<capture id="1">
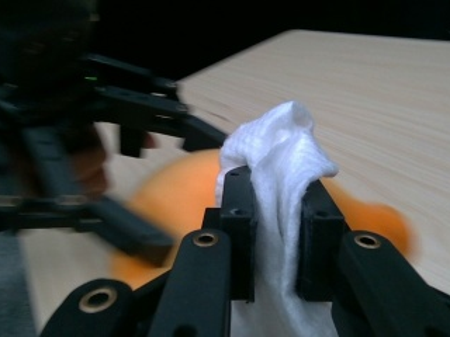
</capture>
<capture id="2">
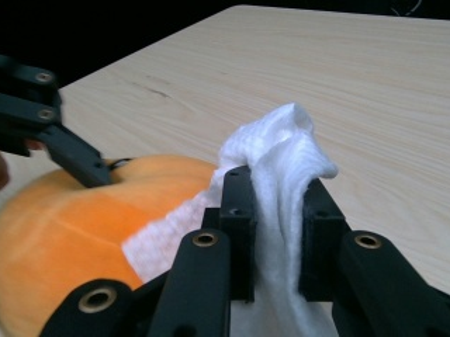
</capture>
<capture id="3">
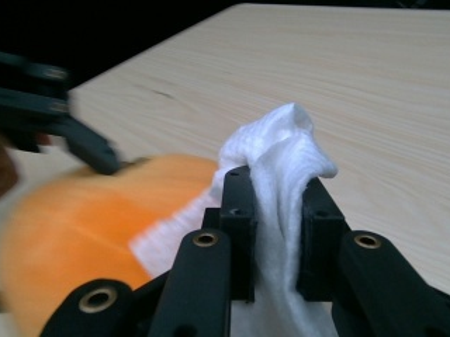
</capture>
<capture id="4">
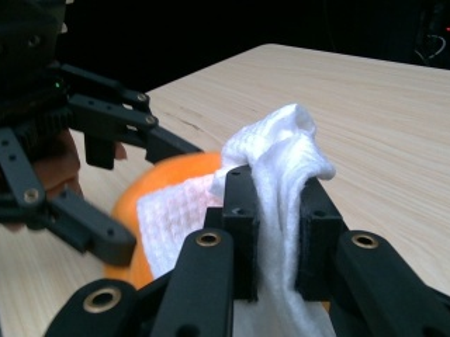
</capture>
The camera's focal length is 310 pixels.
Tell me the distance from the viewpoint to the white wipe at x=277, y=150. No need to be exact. 4 inches
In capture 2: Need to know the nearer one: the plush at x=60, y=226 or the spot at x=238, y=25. the plush at x=60, y=226
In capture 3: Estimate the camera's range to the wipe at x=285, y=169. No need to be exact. 3 inches
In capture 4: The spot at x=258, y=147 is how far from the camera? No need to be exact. 4 inches
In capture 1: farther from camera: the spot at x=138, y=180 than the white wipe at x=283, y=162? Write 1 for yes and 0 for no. 1
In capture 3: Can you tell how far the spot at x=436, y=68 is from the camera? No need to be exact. 12 inches
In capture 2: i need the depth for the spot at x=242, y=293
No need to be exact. 3 inches
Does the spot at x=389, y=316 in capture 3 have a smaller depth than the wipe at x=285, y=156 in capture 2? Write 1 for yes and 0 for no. 1
